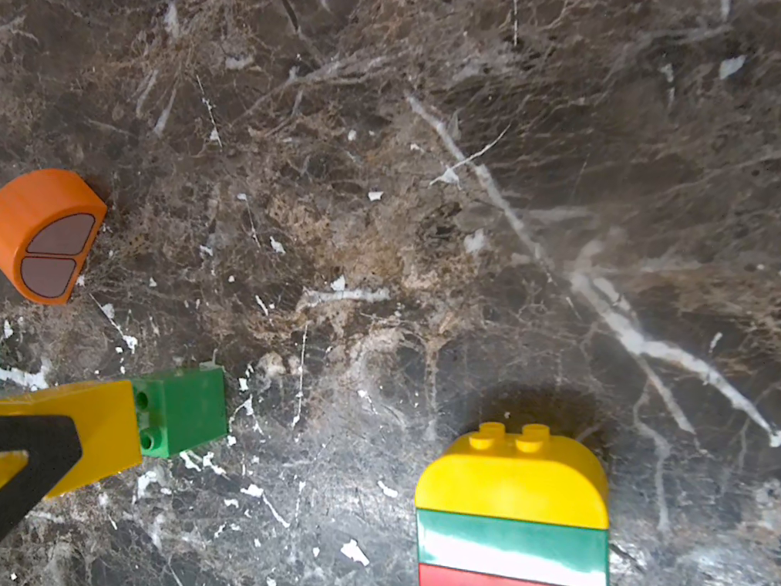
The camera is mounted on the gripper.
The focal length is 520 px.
Prompt: How far back from the lens is the green oblong brick at x=550, y=554?
[A] 0.307 m
[B] 0.092 m
[C] 0.168 m
Response: C

Prompt: How long is the green oblong brick at x=550, y=554 in reality?
[A] 0.062 m
[B] 0.022 m
[C] 0.037 m
[D] 0.103 m
Response: A

Prompt: How wide do my fingers need to spread to hold the green oblong brick at x=550, y=554?
[A] 0.076 m
[B] 0.155 m
[C] 0.037 m
[D] 0.018 m
Response: D

